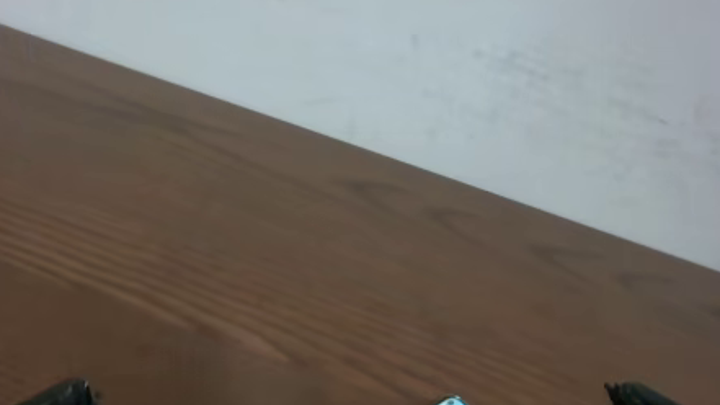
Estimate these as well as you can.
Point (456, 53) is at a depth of 56.6 cm.
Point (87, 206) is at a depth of 37.9 cm.
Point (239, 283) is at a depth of 36.1 cm.
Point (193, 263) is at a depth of 36.2 cm.
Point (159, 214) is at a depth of 39.7 cm.
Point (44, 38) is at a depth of 60.9 cm.
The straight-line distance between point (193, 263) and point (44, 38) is 42.1 cm.
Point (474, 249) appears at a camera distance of 50.3 cm.
